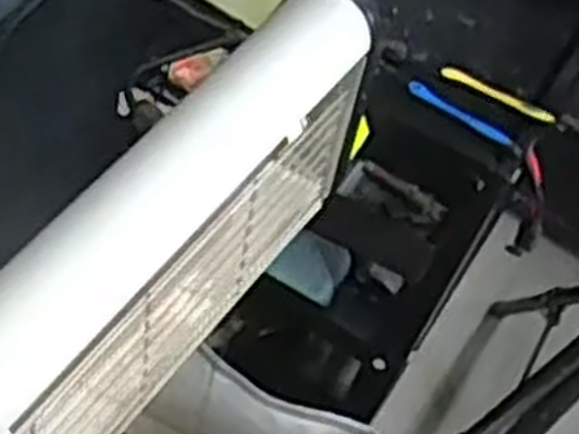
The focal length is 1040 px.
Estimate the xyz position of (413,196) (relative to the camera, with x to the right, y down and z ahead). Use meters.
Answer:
(0.102, -0.017, 0.911)

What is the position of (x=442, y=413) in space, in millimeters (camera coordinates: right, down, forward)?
(225, 295, 1593)

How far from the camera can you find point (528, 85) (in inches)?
42.76

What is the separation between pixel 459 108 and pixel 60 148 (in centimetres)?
34.7

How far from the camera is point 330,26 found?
678 millimetres

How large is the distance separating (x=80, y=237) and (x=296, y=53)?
184 mm

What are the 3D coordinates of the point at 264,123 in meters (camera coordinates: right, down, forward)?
(-0.017, -0.057, 0.649)

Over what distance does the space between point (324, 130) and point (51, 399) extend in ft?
0.87

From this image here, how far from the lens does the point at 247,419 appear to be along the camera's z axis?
1.21 metres

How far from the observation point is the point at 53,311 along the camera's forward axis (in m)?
0.57

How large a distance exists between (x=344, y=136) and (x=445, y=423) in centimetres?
95.2

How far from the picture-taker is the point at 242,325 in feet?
4.56

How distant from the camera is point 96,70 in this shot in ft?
3.02

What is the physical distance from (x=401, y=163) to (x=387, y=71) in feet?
0.29

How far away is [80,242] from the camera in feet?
1.94

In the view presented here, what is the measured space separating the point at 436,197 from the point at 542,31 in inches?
10.35

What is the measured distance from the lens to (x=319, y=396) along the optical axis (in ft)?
4.63

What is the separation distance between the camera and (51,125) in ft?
2.95
